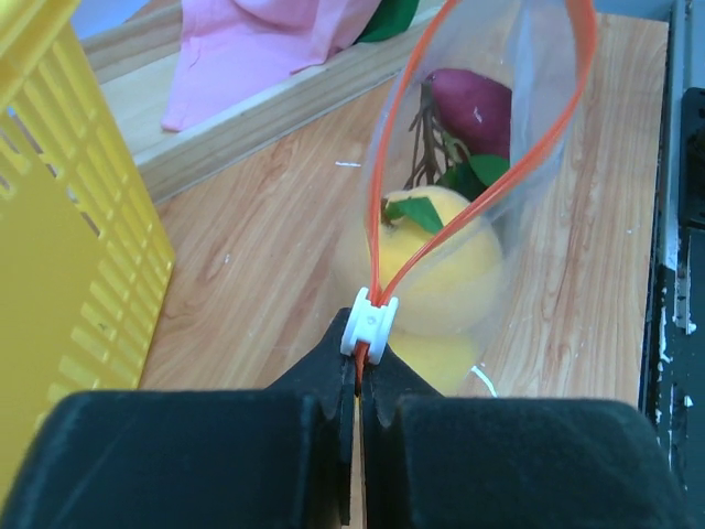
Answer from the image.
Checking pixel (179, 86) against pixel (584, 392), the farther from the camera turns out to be pixel (179, 86).
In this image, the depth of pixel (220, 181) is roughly 44.0 cm.
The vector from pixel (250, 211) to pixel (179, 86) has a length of 21.5 cm.
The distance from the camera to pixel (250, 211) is 41.8 cm.
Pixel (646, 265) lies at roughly 37.0 cm from the camera.
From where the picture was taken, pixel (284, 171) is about 44.3 cm away.
